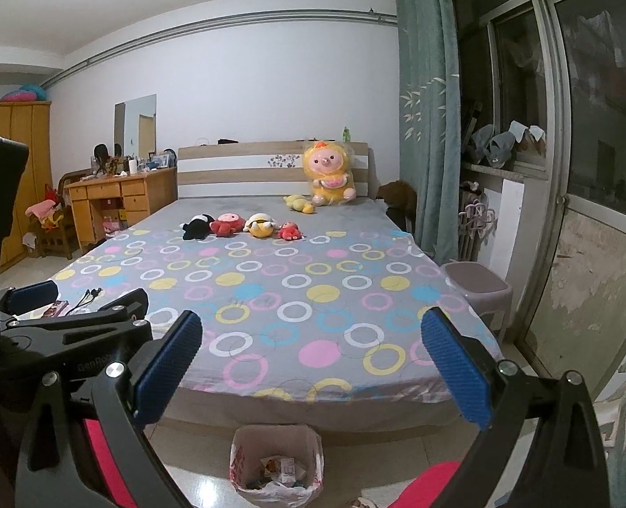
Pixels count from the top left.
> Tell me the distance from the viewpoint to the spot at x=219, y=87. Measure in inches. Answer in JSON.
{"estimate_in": 82.0}
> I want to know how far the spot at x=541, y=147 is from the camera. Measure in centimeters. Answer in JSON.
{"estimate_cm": 92.5}
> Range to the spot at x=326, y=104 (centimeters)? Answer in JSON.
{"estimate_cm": 215.4}
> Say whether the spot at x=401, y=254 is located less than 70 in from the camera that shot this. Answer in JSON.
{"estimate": true}
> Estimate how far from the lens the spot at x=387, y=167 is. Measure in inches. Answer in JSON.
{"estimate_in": 92.1}
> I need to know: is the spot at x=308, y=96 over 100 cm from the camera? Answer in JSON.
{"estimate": true}
